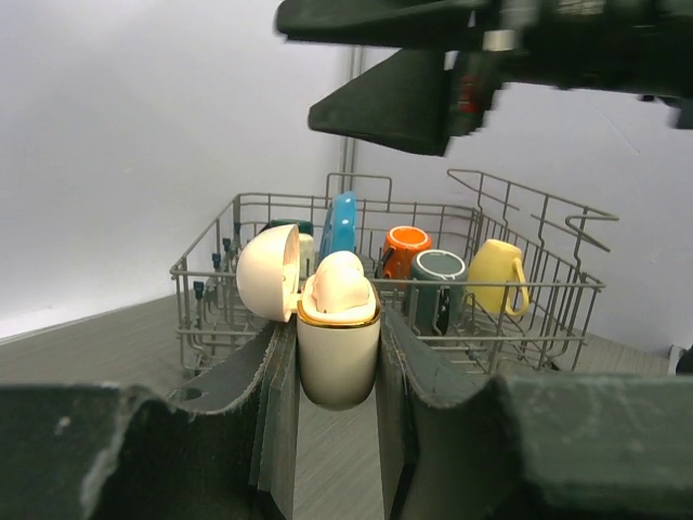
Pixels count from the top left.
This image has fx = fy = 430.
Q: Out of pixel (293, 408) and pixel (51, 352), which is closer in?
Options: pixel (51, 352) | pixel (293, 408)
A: pixel (293, 408)
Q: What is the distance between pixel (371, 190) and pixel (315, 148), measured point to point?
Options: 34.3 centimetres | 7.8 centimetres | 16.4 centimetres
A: 16.4 centimetres
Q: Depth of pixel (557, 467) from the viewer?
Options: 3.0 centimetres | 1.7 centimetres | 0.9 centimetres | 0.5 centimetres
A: 3.0 centimetres
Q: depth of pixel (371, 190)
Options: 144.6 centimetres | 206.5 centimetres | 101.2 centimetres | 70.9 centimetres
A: 101.2 centimetres
